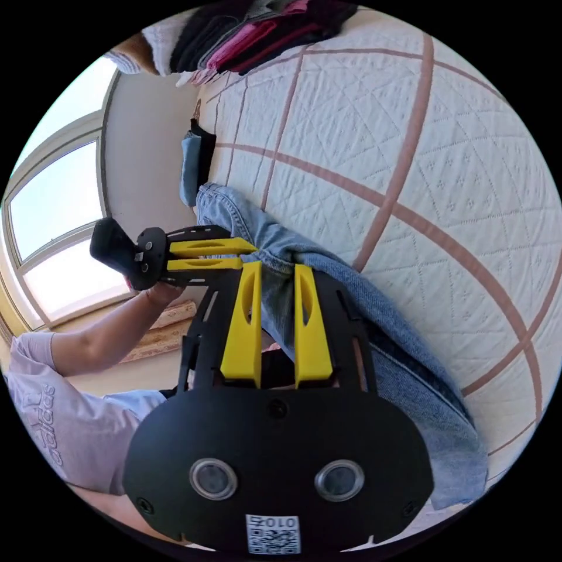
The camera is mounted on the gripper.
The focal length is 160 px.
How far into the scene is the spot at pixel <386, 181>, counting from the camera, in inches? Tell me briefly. 5.5 inches.
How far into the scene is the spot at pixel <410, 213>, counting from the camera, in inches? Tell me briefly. 5.2 inches.
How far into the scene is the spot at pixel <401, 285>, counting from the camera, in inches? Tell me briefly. 6.3 inches.
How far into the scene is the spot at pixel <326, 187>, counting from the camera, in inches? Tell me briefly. 7.9 inches.
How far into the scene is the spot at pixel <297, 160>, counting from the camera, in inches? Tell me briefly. 8.9 inches.
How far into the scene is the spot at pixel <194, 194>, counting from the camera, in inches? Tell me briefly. 22.7 inches.
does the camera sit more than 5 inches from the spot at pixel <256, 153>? Yep.
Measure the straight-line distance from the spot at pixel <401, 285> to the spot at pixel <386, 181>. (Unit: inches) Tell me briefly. 4.7 inches or so.
